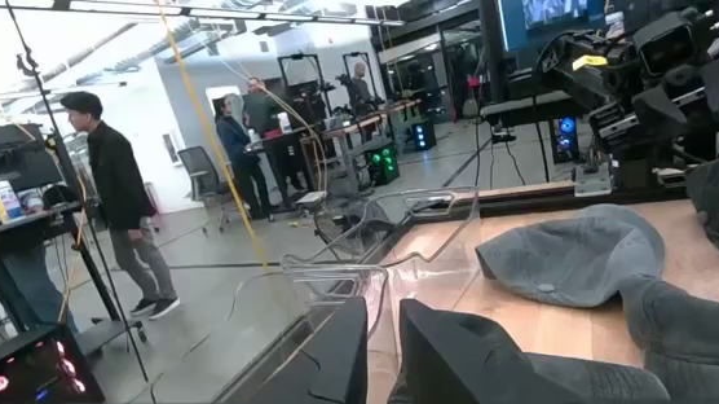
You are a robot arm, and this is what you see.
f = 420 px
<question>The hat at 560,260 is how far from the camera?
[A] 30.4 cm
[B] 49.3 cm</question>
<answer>[B]</answer>
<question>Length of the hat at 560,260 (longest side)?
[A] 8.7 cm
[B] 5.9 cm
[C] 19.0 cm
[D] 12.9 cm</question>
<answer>[C]</answer>
